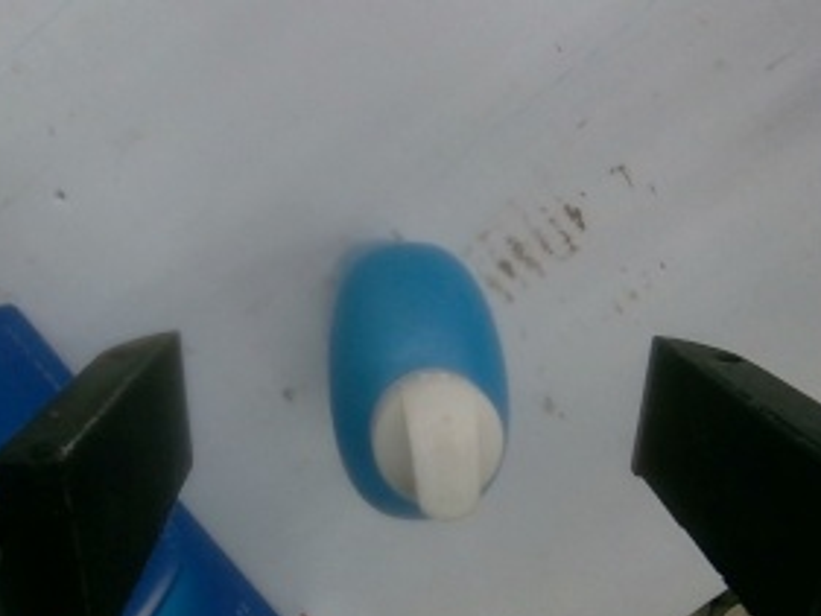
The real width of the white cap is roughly 3.3 centimetres.
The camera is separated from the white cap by 15.4 centimetres.
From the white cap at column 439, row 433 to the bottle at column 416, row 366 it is 2.4 centimetres.
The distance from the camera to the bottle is 17.3 centimetres.
